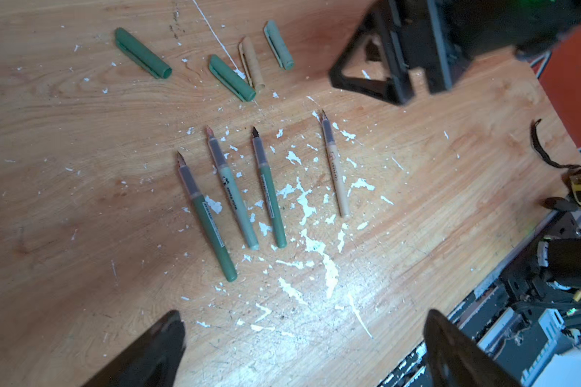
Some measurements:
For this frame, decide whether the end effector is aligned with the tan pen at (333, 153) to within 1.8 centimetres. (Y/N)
N

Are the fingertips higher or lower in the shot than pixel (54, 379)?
higher

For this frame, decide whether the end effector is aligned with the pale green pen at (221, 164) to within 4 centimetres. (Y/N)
N

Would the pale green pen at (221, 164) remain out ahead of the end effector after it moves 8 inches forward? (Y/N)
N

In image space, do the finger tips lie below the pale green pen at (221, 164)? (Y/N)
Y

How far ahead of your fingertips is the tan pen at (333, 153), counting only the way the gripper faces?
approx. 205 millimetres

